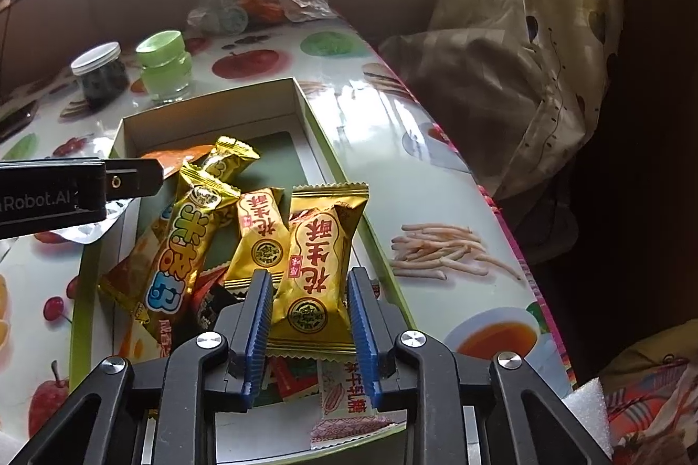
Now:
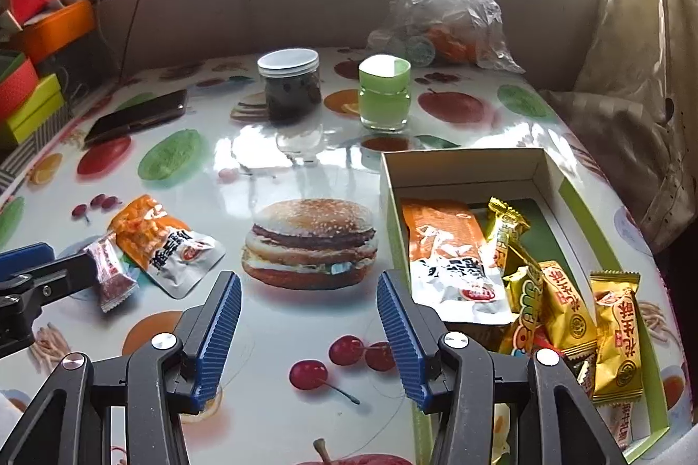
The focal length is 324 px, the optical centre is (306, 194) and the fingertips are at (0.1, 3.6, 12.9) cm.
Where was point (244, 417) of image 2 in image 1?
[19, 346]
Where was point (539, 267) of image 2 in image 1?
[237, 194]
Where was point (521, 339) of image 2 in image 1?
[166, 262]
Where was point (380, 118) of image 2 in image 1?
[161, 89]
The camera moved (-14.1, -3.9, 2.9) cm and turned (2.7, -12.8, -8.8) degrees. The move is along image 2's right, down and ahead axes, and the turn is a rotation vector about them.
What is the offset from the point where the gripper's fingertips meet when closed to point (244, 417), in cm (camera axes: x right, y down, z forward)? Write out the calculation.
Same point in image 1: (19, 346)
Lens distortion: too large to triangulate
Estimated depth ≈ 14.2 cm
Right of the camera ≈ -3.3 cm
Down from the camera ≈ 12.0 cm
Offset = (right, down, depth) − fingertips = (-3.3, 12.0, 14.2) − (0.1, 3.6, 12.9) = (-3.4, 8.4, 1.3) cm
Is that point where the fingertips would close? no
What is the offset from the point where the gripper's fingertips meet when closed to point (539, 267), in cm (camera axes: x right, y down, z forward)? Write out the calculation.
Same point in image 1: (237, 194)
Lens distortion: too large to triangulate
Estimated depth ≈ 15.2 cm
Right of the camera ≈ 13.8 cm
Down from the camera ≈ 4.4 cm
Offset = (right, down, depth) − fingertips = (13.8, 4.4, 15.2) − (0.1, 3.6, 12.9) = (13.7, 0.8, 2.3) cm
Is that point where the fingertips would close? no
